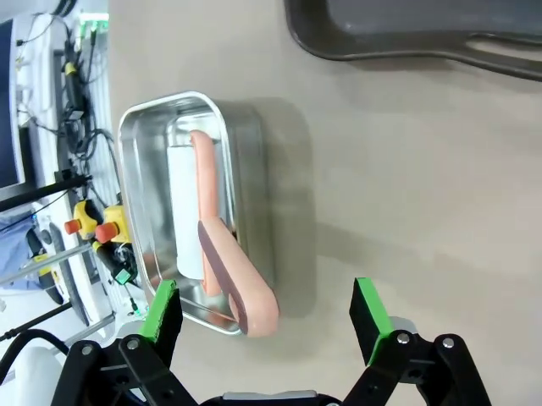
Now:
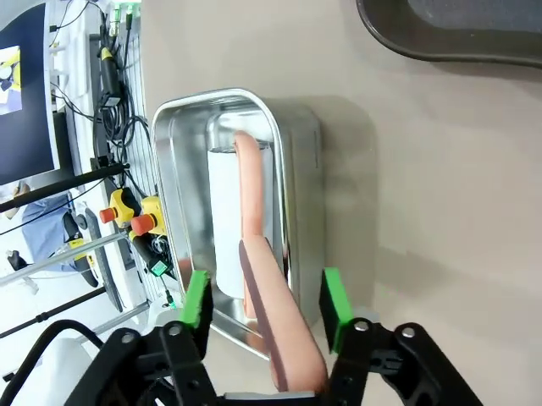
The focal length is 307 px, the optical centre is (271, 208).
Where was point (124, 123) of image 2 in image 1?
[87, 137]
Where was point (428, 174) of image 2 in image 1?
[352, 156]
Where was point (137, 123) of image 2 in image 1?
[99, 135]
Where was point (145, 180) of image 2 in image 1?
[107, 191]
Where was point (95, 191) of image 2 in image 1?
[59, 203]
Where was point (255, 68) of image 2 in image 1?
[207, 77]
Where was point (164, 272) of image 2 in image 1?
[128, 281]
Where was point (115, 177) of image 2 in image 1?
[78, 189]
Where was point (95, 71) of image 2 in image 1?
[59, 86]
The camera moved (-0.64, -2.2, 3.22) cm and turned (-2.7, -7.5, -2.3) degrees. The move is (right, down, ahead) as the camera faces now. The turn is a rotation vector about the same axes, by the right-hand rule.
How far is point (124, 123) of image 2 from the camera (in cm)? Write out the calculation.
Same point in image 1: (87, 137)
Lens distortion: too large to triangulate
Depth ~ 67.8 cm
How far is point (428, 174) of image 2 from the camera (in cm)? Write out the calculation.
Same point in image 1: (352, 156)
Lens distortion: too large to triangulate
Depth ~ 15.4 cm
